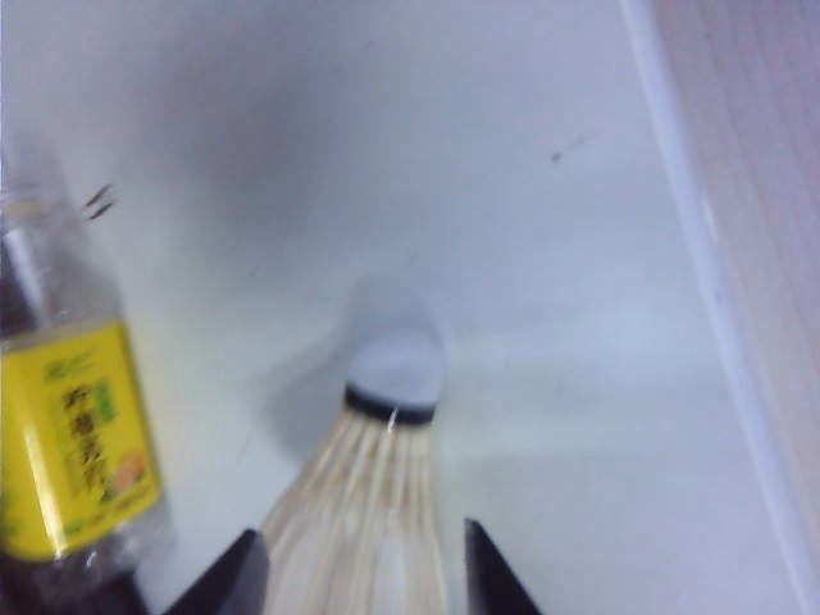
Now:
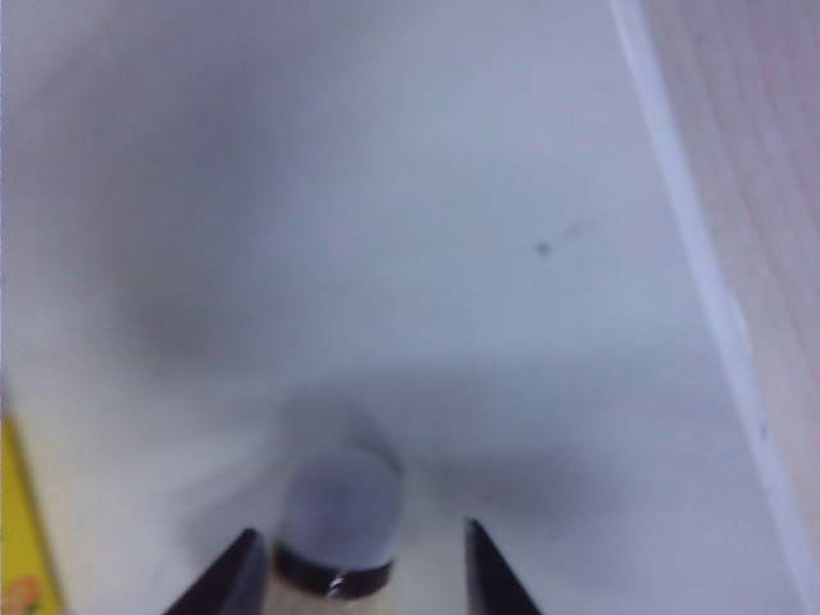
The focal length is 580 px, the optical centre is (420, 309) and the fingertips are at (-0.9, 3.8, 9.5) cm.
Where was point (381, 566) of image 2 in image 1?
[425, 408]
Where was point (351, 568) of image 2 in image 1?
[406, 404]
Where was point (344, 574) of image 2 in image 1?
[396, 409]
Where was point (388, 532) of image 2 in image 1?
[432, 385]
